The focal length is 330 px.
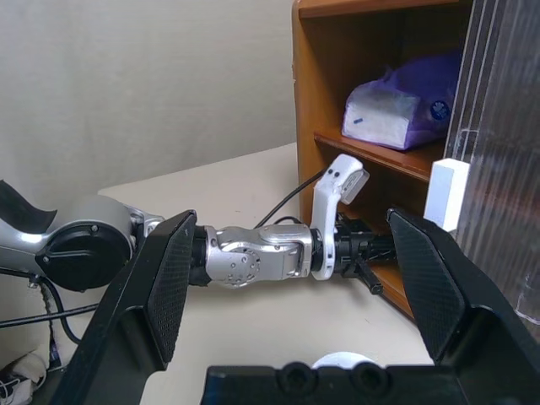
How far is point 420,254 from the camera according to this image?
87mm

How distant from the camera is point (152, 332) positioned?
7.1 cm

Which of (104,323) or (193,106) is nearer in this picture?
(104,323)

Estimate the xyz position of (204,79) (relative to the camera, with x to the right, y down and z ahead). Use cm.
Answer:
(-16.8, -33.6, 91.2)

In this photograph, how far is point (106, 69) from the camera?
80.5cm

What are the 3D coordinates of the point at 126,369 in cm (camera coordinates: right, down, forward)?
(-2.9, 3.5, 6.8)

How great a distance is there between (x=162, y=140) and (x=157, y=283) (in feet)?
3.02

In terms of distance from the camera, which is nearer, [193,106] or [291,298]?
[291,298]

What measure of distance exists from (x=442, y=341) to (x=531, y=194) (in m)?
0.20

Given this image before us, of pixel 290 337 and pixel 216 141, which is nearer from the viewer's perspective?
pixel 290 337

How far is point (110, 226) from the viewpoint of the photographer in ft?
0.90

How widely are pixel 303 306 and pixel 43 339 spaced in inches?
41.61

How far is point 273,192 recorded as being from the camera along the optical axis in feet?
1.95

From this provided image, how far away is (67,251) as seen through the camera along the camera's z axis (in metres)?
0.27

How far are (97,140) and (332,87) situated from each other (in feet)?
2.32

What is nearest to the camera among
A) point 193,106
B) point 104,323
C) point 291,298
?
point 104,323

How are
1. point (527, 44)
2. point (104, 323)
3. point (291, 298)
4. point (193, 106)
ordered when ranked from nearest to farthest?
point (104, 323) → point (527, 44) → point (291, 298) → point (193, 106)

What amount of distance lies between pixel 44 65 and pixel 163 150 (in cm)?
33.6

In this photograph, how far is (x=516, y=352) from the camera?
0.06 metres

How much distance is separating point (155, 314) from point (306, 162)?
0.35 m

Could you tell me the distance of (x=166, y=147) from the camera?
37.24 inches

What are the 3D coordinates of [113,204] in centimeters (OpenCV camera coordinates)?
(-13.7, 0.3, 29.7)

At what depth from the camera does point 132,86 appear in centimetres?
84.3
